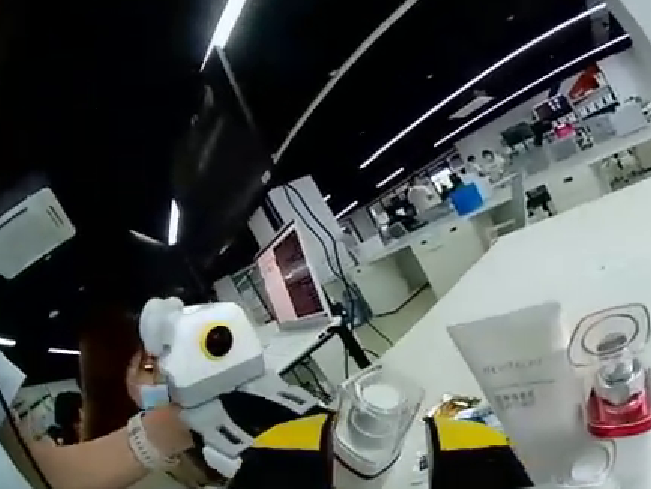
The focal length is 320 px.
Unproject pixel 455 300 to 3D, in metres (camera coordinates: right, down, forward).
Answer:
(0.327, 0.141, 0.745)

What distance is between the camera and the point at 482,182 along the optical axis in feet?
9.679

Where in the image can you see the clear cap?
(375, 420)

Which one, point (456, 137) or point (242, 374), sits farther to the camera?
point (456, 137)

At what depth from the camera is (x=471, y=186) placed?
2739 mm

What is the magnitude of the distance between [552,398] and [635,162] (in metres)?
4.686

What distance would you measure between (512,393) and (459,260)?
280.5 centimetres

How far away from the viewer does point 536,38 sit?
9.892 ft

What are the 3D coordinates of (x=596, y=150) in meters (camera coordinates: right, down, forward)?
(2.247, -0.905, 1.892)

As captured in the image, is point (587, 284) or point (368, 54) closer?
point (587, 284)

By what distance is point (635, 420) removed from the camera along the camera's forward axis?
0.215 ft

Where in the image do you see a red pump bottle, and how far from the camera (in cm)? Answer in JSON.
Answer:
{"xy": [615, 375], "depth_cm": 7.7}

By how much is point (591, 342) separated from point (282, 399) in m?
0.194

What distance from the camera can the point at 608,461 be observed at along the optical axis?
0.211ft

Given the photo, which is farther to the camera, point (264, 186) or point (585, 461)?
point (264, 186)

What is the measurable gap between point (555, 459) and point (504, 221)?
2744mm

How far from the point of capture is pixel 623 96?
10.117ft

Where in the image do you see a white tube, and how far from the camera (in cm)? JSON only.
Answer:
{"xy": [518, 387], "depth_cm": 11.7}

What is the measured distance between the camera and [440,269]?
2.897m

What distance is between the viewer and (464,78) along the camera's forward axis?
3.944 m
